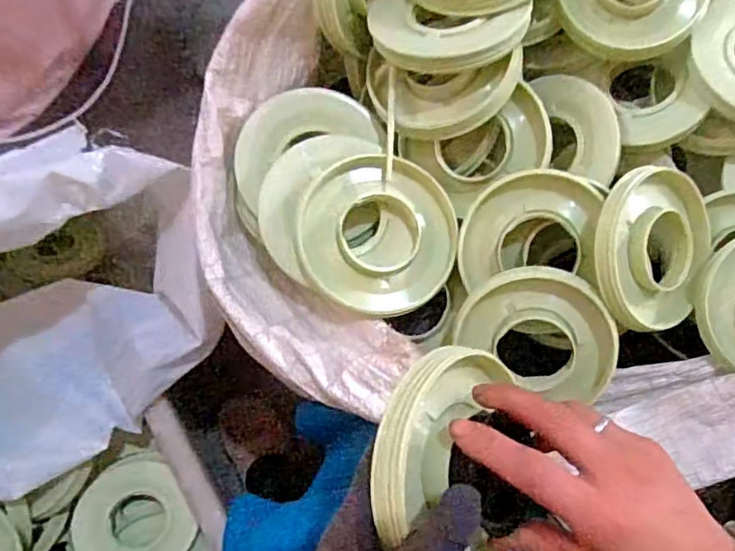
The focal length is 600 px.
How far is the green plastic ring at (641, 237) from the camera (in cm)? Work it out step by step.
Opposite edges: (651, 165), (651, 331)
True size: about 13.8 cm
Size in the image = 331 - 165 = 166 px
Distance = focal length * true size / size in the image = 600 * 13.8 / 166 = 49.9 cm
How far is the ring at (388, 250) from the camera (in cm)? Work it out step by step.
Opposite edges: (376, 153), (376, 318)
True size: about 13.7 cm
Size in the image = 318 - 153 = 165 px
Distance = focal length * true size / size in the image = 600 * 13.7 / 165 = 49.8 cm
